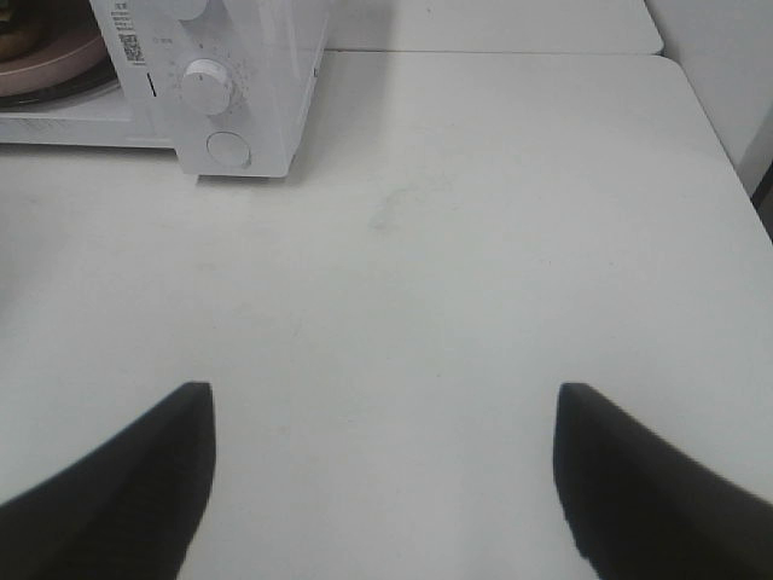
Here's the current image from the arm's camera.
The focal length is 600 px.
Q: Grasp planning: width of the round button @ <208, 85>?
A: 1.5 in.
